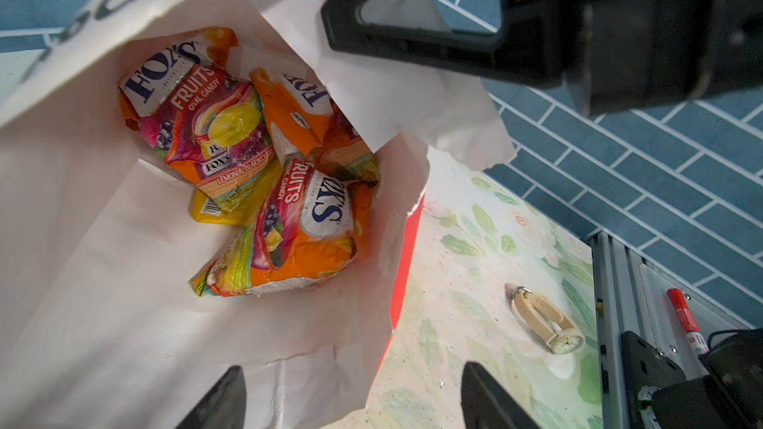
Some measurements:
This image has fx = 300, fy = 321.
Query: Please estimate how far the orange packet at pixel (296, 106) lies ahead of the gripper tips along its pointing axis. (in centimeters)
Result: 18.2 cm
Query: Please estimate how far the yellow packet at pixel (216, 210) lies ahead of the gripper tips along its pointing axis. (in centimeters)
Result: 19.5 cm
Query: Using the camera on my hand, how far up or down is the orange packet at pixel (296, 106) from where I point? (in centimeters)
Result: up 4.3 cm
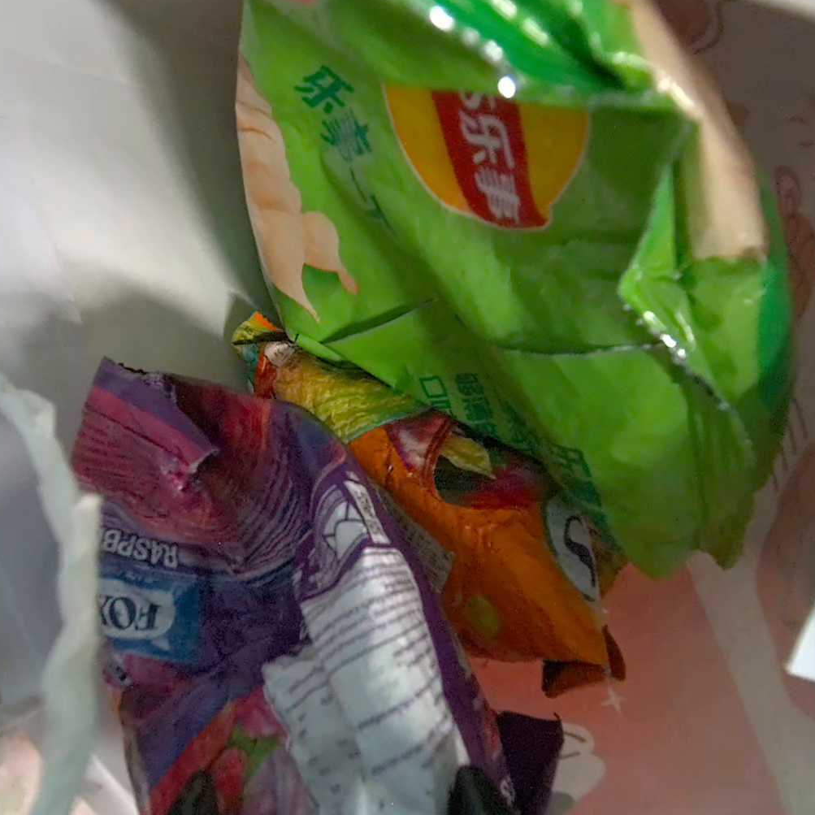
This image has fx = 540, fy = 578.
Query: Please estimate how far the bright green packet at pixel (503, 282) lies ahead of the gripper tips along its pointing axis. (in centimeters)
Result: 5.0 cm
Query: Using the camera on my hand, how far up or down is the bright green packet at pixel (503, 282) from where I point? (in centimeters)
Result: up 7.1 cm
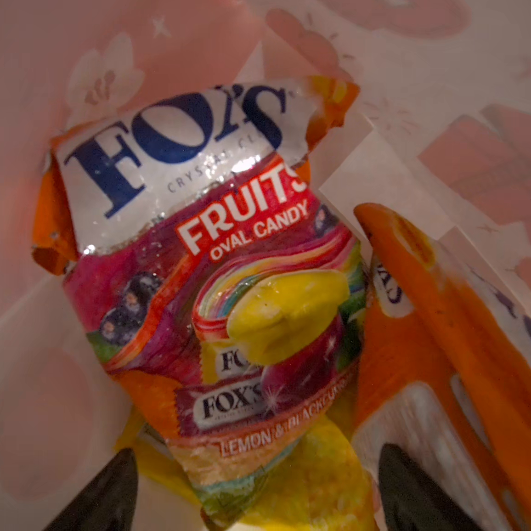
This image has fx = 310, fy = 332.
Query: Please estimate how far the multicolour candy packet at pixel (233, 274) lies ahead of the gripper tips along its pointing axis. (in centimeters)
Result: 1.6 cm
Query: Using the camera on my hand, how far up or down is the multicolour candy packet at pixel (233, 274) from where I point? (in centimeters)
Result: up 5.1 cm
